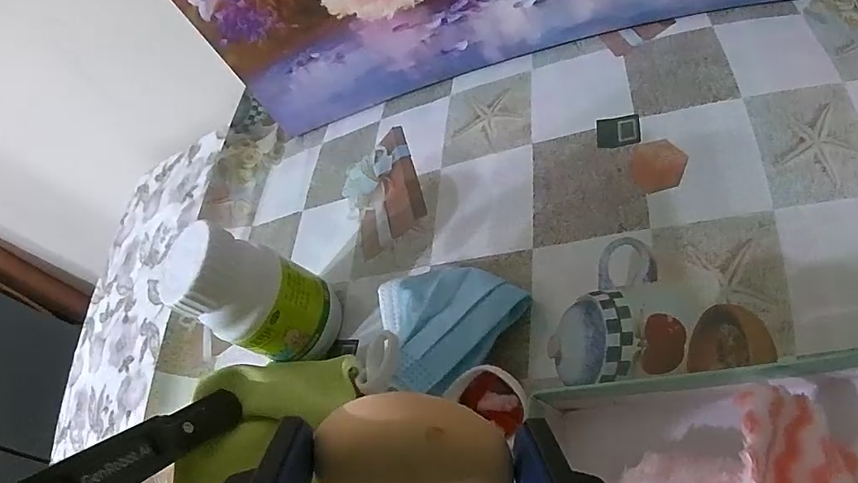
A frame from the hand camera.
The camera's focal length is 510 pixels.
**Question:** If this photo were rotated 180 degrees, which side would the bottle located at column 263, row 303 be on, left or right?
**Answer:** Right

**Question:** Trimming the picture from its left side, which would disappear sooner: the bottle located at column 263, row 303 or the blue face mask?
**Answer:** The bottle

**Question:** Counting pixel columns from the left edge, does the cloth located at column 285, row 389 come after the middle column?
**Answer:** No

